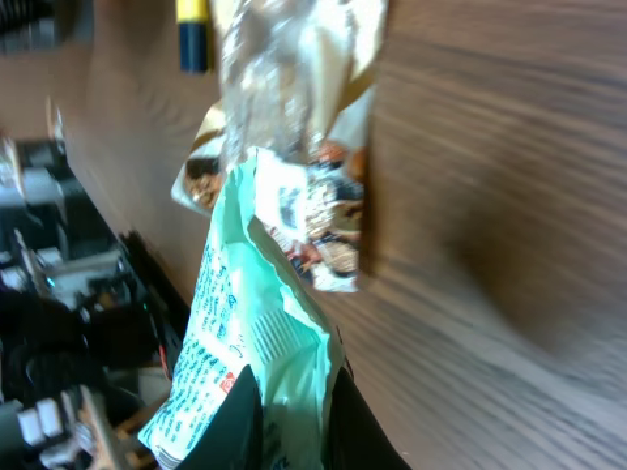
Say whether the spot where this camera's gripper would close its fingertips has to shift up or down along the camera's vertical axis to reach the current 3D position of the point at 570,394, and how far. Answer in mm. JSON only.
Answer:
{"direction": "down", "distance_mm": 21}

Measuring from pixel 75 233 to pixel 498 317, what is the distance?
166.39 inches

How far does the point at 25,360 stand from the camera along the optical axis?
357 mm

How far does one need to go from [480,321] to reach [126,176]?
1.584ft

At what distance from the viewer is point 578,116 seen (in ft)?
0.42

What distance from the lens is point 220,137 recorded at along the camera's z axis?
0.826 ft

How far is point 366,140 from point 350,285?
0.223ft

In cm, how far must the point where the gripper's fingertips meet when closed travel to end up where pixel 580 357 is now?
10.4

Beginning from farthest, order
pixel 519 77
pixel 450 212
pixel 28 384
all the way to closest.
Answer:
pixel 28 384 → pixel 450 212 → pixel 519 77

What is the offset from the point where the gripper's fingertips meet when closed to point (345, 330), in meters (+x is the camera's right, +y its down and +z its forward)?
(0.021, 0.020, 0.145)

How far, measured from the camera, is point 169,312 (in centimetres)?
43.9

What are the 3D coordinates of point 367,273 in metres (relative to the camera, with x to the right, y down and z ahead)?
(0.027, 0.019, 0.215)

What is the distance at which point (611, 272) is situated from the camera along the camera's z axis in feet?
0.43

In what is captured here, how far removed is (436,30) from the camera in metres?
0.16

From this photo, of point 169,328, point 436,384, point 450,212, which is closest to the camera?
point 450,212

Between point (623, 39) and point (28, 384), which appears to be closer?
point (623, 39)

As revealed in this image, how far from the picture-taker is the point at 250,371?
0.09 metres

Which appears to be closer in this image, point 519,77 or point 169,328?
point 519,77

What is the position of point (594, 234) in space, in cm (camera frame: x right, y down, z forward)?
(8.6, 0.0, 13.2)

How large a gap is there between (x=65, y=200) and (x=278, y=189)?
4276mm

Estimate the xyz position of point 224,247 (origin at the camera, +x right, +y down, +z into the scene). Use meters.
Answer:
(-0.021, 0.003, 0.099)

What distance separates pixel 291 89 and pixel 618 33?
12.2 cm

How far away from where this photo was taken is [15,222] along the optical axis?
3586mm

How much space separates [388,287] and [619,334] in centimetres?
9.4

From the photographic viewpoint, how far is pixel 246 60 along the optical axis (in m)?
0.21

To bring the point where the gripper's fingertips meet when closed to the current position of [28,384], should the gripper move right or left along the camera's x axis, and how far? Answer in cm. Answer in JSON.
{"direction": "left", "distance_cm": 24.7}

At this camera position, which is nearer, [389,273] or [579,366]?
[579,366]
